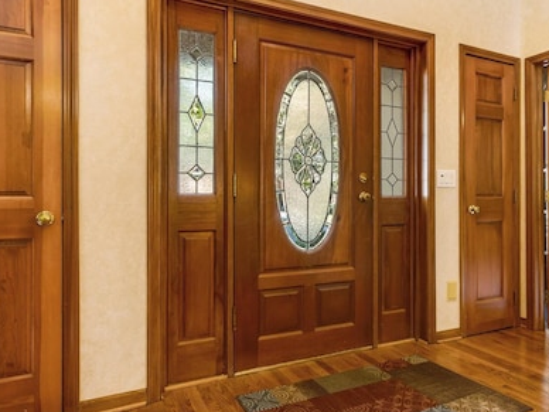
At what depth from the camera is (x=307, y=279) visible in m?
2.65

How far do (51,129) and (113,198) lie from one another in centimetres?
39

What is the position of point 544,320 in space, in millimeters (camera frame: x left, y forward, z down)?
(-2031, 3106, 864)

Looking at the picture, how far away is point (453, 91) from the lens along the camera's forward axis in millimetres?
2951

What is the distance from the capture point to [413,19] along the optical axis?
2.84 meters

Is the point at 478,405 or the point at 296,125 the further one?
the point at 296,125

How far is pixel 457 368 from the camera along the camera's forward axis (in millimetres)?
2452

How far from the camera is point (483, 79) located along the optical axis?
10.1ft

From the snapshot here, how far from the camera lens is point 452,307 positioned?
2.96 metres

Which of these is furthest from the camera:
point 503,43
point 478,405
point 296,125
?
point 503,43

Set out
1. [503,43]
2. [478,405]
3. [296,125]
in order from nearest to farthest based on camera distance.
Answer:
[478,405] < [296,125] < [503,43]

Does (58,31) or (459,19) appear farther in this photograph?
(459,19)

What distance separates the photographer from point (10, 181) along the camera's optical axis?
2012 mm

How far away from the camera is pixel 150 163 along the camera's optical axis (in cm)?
221

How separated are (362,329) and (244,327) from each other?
807mm

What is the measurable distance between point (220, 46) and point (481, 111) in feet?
6.26

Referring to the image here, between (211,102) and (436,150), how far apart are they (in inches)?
59.5

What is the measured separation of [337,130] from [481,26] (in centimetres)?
143

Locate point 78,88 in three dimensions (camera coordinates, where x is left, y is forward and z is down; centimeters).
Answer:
(87, 209, -53)

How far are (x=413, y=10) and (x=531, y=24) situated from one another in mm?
1047

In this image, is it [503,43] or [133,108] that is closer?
[133,108]

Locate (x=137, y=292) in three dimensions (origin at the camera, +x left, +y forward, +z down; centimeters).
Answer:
(64, 220, 42)

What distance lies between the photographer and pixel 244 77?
2.49 m
